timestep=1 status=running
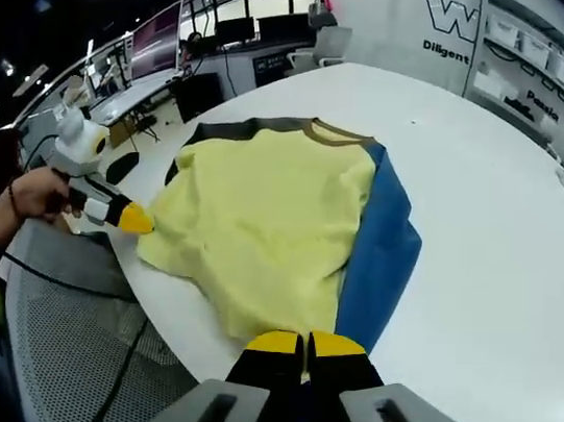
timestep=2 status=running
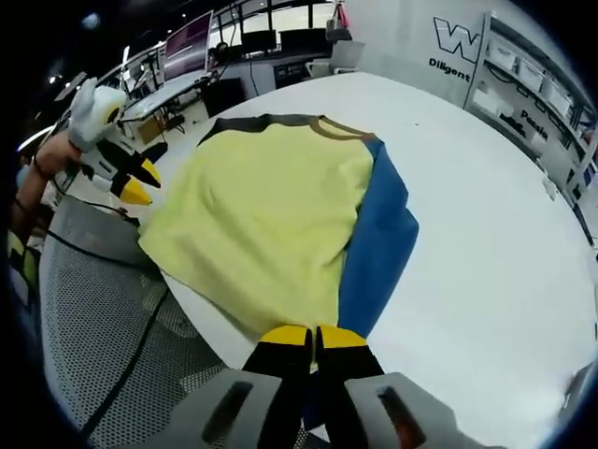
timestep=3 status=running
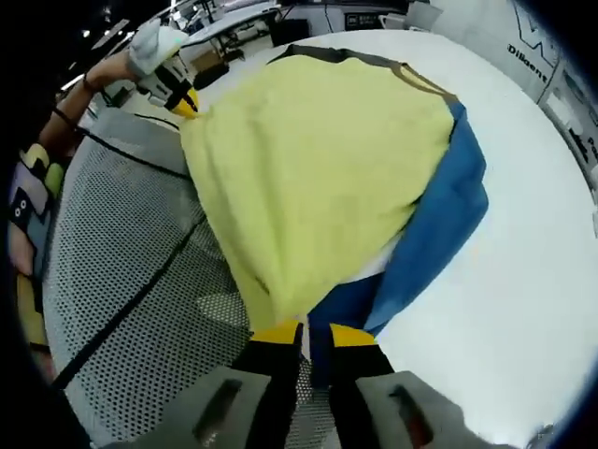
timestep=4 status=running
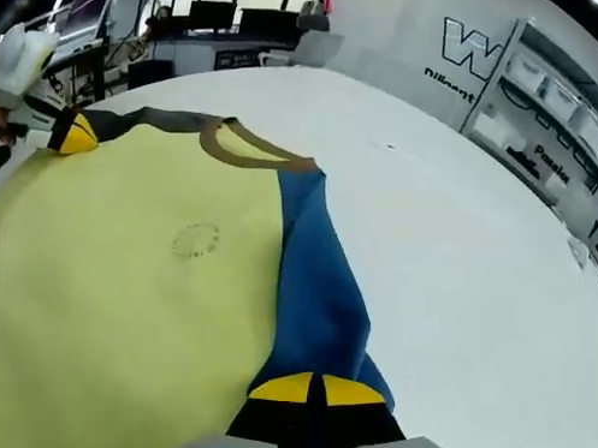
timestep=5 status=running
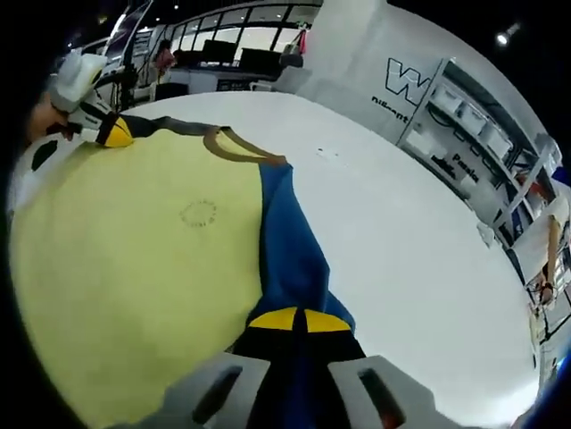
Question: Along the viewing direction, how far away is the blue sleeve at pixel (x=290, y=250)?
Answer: 14.1 centimeters

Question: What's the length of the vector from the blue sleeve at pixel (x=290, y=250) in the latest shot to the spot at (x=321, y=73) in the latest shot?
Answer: 260.3 centimeters

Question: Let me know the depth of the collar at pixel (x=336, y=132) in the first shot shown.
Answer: 37.9 centimeters

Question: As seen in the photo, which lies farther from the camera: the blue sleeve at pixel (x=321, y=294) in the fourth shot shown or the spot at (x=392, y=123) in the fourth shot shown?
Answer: the spot at (x=392, y=123) in the fourth shot shown

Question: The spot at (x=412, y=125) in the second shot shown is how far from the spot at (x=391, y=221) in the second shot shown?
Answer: 35.5 centimeters

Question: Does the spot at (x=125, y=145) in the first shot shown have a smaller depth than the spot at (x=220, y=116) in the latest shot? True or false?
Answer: false

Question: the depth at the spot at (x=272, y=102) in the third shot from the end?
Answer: 22.5 centimeters

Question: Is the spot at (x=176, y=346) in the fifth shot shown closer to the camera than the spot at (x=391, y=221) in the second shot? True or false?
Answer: true

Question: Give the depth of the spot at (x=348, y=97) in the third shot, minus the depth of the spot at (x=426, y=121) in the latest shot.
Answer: -144.5 centimeters

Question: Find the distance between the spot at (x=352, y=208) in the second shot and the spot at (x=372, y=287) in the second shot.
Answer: 9.0 centimeters

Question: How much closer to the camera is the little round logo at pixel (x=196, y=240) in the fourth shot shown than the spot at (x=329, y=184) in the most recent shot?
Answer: 10.0 centimeters

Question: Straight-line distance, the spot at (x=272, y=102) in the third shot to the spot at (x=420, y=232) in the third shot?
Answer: 24.3 centimeters

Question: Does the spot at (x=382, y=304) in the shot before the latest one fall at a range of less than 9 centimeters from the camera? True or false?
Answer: false

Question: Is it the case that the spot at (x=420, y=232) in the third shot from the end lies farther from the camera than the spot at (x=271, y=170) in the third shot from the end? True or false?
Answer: false

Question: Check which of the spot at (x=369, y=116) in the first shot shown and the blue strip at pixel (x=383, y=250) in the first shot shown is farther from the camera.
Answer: the spot at (x=369, y=116) in the first shot shown

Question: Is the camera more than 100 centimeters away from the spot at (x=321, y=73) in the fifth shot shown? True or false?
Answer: true

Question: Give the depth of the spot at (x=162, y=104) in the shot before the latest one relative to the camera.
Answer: 32.3 centimeters

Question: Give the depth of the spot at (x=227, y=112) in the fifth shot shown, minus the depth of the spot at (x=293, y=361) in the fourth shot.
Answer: 24.4 centimeters

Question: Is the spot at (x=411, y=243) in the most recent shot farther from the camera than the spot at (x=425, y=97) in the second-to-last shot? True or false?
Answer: false

